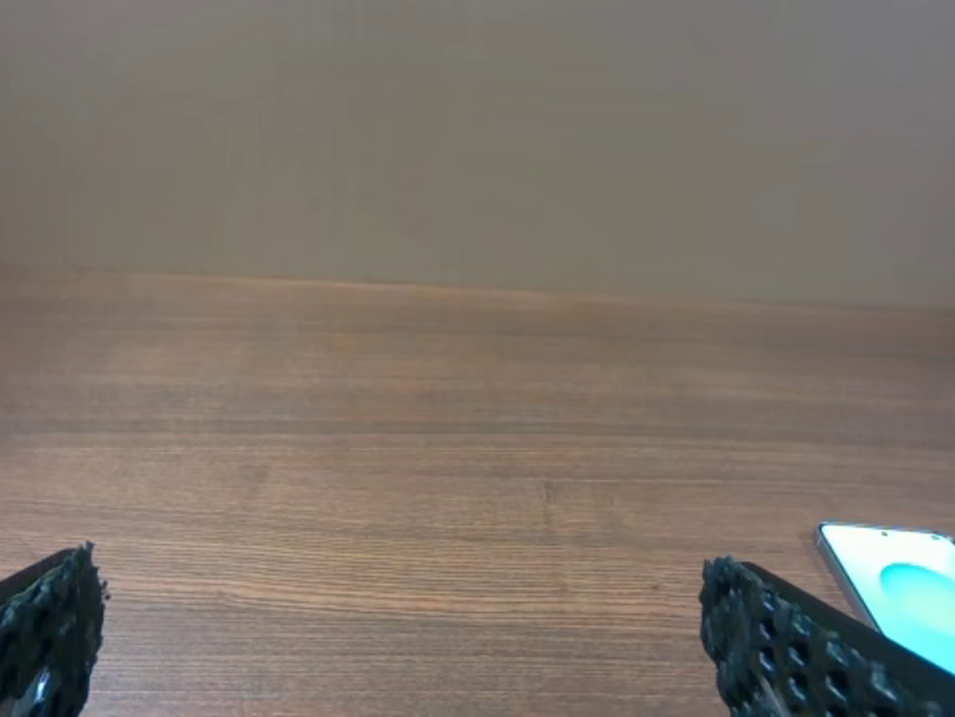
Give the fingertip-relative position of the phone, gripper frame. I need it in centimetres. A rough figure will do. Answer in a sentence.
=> In the end effector's own frame, reaching the phone takes a move of 25 centimeters right, 17 centimeters down and 16 centimeters forward.
